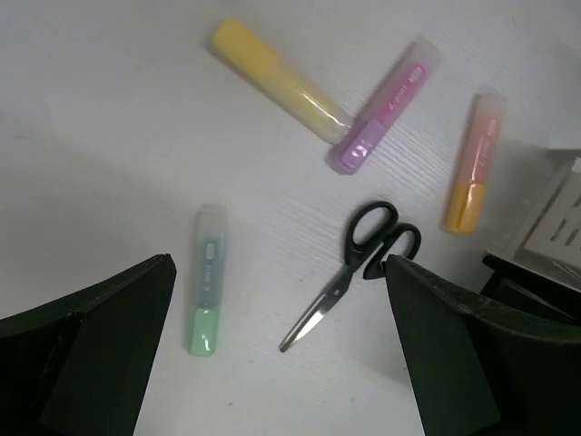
Question: Do you know how far the fingertips are from the orange highlighter seen at x=467, y=199?
Answer: 8.3 inches

Question: Fingertips: closer than 10 inches to the scissors seen at x=388, y=232?
Answer: yes

Question: How far must you still advance to be level with the green highlighter seen at x=212, y=218?
Answer: 3.7 inches

Question: Which direction, left or right, aligns the end effector with the green highlighter seen at x=212, y=218?
Answer: left

